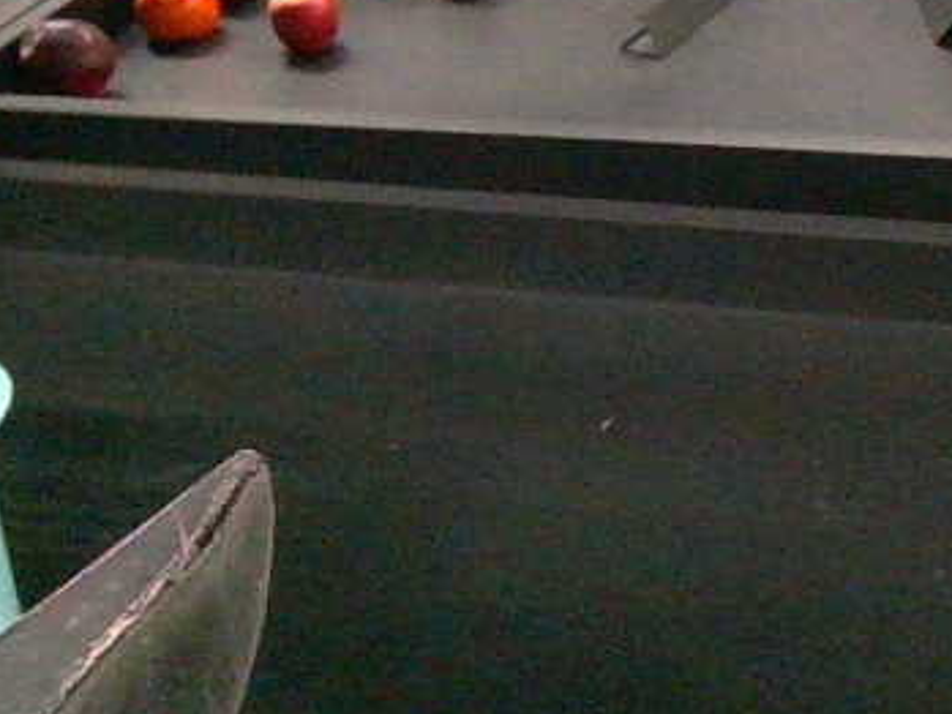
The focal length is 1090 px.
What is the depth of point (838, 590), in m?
0.600
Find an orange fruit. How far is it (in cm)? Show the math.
Pixel: (178, 4)
Opposite edges: (135, 6), (219, 6)
Apparent size = 219 - 135 = 84 px
True size ≈ 9.0 cm
Depth = focal length · true size / apparent size = 1090 · 9.0 / 84 = 116.8 cm
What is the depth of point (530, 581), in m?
0.608
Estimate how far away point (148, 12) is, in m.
1.205
